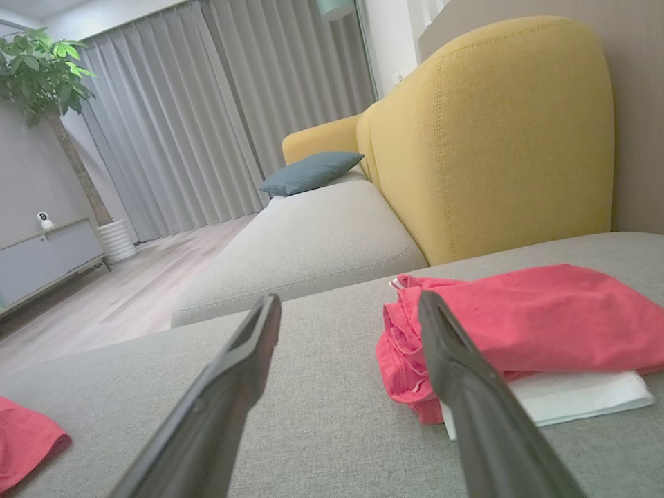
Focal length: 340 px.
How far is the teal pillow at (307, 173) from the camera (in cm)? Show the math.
True size ≈ 53.5 cm
Endpoints: (266, 191), (358, 153)
Apparent size = sqrt((358 - 266)^2 + (191 - 153)^2) = 100 px
Depth = focal length * true size / apparent size = 340 * 53.5 / 100 = 181.9 cm
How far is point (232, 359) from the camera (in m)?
0.083
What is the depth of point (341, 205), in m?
1.118
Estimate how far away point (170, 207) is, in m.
3.836
